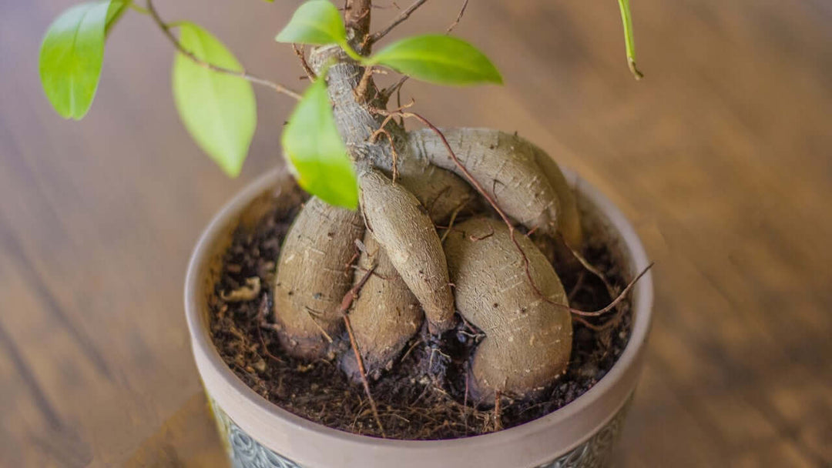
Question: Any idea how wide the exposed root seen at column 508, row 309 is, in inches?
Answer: 1.1 in.

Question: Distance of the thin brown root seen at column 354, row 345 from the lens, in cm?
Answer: 36.6 cm.

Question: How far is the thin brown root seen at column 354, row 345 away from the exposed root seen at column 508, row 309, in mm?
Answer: 48 mm.

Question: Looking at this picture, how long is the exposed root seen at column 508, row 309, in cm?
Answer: 5.2 cm.

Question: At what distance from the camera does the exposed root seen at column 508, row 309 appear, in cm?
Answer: 35.1 cm.

